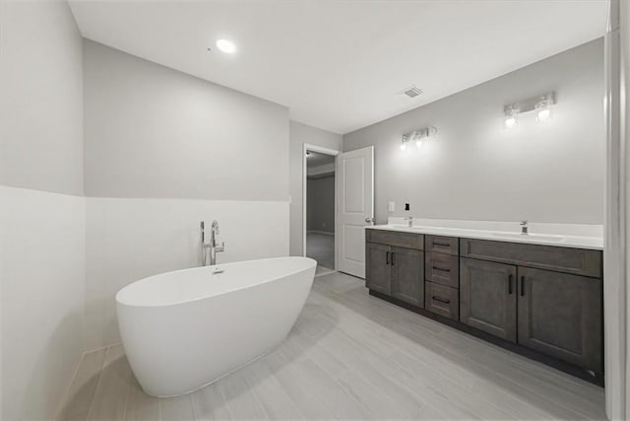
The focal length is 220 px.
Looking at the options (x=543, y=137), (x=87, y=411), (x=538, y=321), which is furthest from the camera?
(x=543, y=137)

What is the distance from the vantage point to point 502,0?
4.46ft

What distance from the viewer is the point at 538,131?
6.31ft

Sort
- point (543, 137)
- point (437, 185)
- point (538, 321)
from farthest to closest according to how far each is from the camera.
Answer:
1. point (437, 185)
2. point (543, 137)
3. point (538, 321)

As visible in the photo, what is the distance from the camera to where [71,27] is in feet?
4.73

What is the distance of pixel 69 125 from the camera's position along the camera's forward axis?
4.57 ft

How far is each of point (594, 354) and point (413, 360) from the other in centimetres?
104

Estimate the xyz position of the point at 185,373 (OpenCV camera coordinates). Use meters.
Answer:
(-0.74, 0.93, 1.24)

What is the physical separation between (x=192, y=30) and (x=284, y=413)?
2.55m

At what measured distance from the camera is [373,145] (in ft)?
11.0

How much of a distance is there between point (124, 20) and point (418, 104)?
114 inches

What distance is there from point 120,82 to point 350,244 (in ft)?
10.5

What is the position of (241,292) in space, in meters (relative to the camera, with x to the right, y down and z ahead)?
(-0.46, 0.51, 1.35)

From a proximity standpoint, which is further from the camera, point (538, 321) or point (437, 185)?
point (437, 185)

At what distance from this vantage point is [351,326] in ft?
6.61

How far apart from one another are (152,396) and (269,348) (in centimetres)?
71

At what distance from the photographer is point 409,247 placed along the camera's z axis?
2.31 meters

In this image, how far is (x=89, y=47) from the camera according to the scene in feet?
5.48

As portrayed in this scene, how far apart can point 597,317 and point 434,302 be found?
3.21 feet

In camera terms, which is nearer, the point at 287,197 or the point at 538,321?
the point at 538,321

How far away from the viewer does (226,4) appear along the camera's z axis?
141 cm

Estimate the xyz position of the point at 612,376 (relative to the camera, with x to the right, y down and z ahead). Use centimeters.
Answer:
(133, 74, 97)

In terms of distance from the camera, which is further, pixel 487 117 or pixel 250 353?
pixel 487 117
